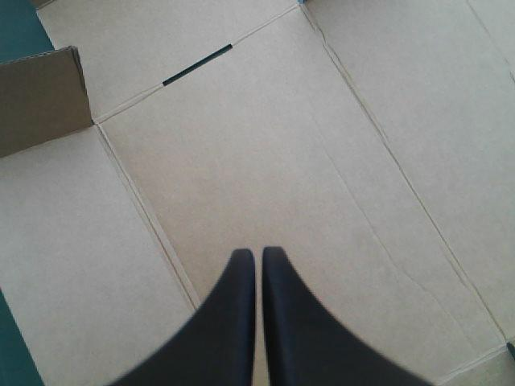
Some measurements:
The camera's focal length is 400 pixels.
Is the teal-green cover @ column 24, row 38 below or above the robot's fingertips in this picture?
above
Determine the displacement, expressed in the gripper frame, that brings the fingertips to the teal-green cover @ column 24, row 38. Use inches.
7.3 in left, 2.3 in up and 9.6 in forward
